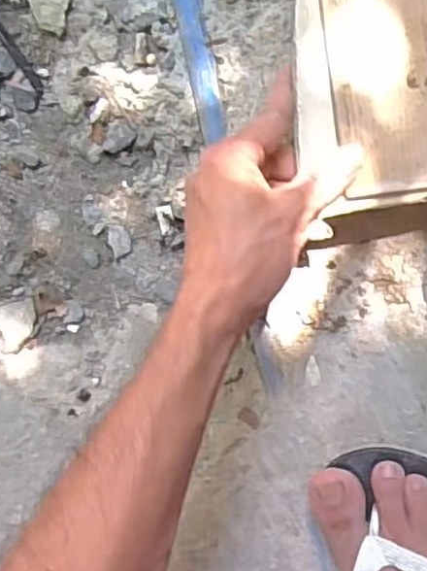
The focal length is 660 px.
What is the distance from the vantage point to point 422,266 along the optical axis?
456 mm

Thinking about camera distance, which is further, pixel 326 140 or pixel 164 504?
pixel 326 140

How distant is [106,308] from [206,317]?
19.0cm

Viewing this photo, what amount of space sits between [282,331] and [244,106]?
0.163 metres

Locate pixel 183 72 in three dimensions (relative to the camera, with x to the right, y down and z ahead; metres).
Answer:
(-0.021, -0.153, 0.467)

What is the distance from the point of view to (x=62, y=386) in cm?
50.1

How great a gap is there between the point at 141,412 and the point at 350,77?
0.235m

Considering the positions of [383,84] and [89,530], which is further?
[383,84]

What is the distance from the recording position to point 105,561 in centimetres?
28.3

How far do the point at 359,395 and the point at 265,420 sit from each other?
0.070m

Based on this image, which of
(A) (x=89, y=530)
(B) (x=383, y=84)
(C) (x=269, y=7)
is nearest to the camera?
(A) (x=89, y=530)

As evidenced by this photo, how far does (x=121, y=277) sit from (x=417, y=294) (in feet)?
0.720

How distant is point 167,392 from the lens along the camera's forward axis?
0.317 meters

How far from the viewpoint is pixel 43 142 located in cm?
50.5

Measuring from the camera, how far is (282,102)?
0.394 m

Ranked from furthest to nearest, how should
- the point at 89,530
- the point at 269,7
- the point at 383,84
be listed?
the point at 269,7, the point at 383,84, the point at 89,530

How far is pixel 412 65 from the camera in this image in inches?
15.46

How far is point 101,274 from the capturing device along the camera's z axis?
506 millimetres

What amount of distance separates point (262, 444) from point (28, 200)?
0.254 meters

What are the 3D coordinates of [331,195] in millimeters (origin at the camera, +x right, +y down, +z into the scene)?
(71, -54, 390)

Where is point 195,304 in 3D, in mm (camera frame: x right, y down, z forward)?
(-9, 9, 337)

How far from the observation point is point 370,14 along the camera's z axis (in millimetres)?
391

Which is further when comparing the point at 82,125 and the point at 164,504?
the point at 82,125
